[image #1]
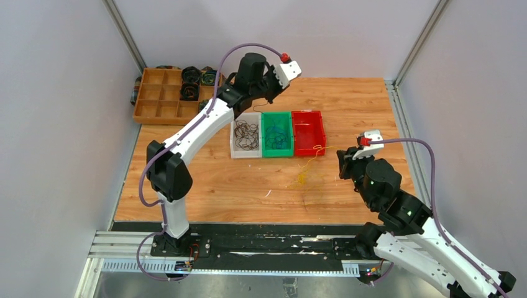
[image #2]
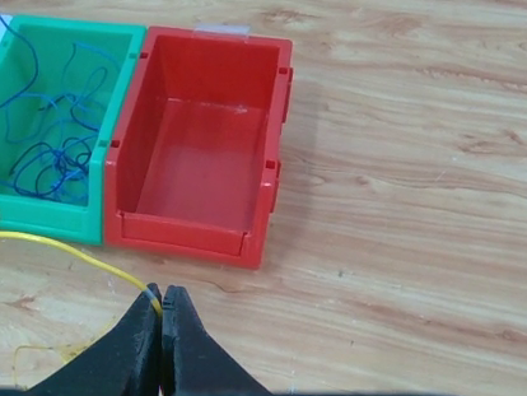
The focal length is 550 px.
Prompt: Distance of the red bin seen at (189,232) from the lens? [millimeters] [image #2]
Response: approx. 401 mm

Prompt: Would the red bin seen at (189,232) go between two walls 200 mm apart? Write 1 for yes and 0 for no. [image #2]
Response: 1

